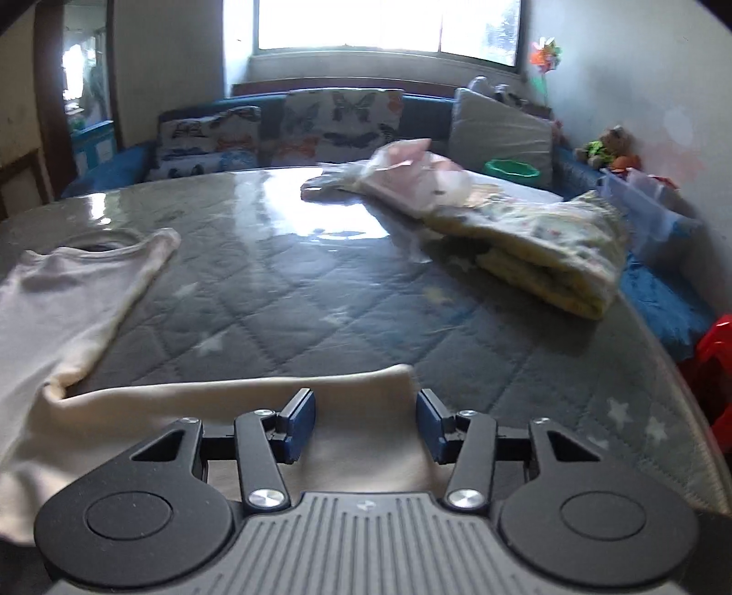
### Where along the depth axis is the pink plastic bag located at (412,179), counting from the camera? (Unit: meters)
0.334 m

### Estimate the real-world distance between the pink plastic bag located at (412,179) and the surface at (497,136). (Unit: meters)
1.556 m

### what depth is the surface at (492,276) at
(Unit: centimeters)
27.9 cm

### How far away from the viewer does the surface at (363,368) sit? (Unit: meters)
0.197 m

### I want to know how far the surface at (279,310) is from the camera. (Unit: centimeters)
23.3 cm

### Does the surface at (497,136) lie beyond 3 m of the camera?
no

